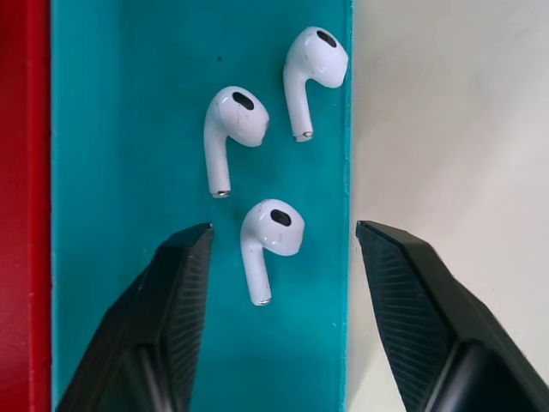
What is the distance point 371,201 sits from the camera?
12.6 centimetres

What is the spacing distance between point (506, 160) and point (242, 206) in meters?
0.102

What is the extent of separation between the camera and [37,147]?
0.077m

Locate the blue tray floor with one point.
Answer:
[120,130]

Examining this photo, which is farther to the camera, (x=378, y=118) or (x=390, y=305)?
(x=378, y=118)

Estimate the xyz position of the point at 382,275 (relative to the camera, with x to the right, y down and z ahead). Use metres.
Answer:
(0.028, 0.018, 0.085)

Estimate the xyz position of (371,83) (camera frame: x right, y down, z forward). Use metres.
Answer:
(0.038, -0.045, 0.124)

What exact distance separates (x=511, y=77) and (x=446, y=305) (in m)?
0.111

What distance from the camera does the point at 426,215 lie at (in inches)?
4.99

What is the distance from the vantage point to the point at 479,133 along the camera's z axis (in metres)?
0.127

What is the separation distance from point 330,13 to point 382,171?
6.1 centimetres

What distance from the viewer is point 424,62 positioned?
0.409ft

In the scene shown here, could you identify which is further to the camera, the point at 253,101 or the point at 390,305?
the point at 253,101

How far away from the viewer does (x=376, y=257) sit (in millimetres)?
91

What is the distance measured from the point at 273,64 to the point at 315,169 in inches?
1.61

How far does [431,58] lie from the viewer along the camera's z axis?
0.410 ft

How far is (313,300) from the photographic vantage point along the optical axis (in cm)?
12.0
